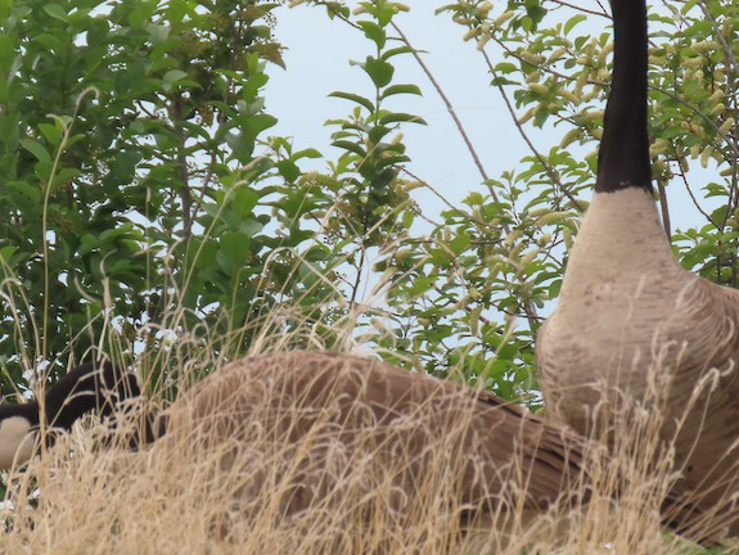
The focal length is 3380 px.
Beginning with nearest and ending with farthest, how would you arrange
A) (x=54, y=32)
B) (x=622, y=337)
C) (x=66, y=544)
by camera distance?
(x=66, y=544)
(x=622, y=337)
(x=54, y=32)

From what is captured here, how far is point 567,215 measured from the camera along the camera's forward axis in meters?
16.1

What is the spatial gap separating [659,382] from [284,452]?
115 cm

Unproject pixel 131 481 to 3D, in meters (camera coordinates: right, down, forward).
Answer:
(-0.68, 0.58, 9.62)

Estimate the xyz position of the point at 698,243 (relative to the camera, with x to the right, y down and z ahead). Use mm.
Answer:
(1714, -177, 17707)

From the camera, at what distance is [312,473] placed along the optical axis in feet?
31.4

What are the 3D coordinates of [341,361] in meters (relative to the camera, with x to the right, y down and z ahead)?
(-0.08, 0.25, 10.17)

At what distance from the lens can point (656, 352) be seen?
997 cm

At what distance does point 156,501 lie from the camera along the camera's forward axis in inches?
344

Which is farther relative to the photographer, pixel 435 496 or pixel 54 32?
pixel 54 32

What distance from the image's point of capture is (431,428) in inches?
389

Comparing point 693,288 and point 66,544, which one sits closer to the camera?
point 66,544

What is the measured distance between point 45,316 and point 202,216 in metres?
2.28

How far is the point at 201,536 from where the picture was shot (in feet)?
27.2

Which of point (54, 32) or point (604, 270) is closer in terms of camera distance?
point (604, 270)

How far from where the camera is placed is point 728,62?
698 inches

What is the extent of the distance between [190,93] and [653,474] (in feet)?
18.5

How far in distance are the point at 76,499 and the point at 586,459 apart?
5.41ft

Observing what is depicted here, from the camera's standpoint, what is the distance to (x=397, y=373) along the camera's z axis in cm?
1032

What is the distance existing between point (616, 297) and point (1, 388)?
4.10 m

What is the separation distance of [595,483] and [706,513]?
93 centimetres

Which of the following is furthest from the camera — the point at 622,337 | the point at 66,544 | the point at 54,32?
the point at 54,32

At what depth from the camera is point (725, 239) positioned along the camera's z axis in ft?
56.7
